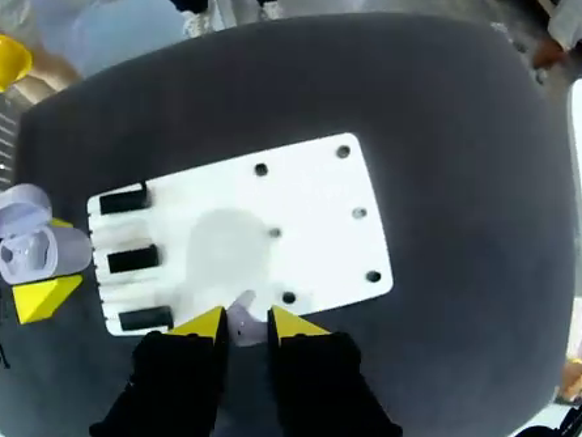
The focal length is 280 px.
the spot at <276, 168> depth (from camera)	254mm
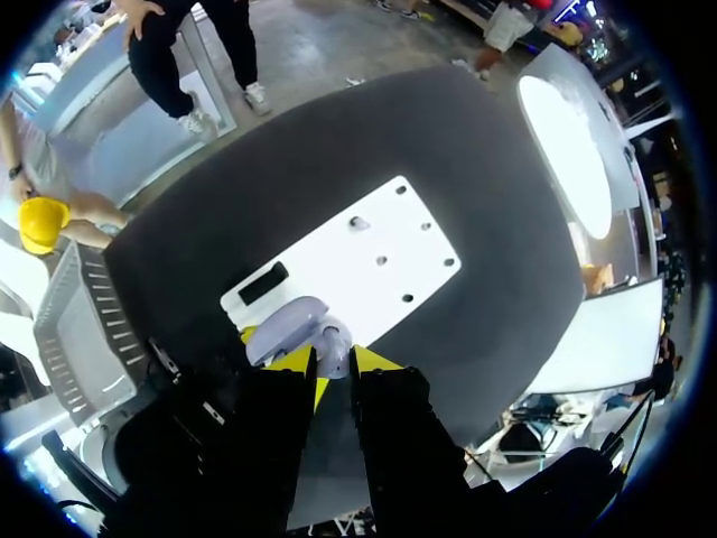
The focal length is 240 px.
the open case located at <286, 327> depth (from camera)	103mm
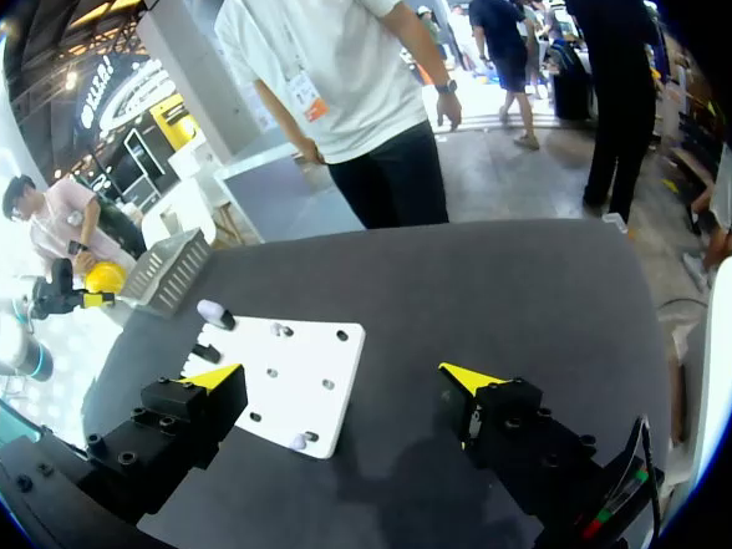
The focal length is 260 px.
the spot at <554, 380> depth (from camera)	187mm
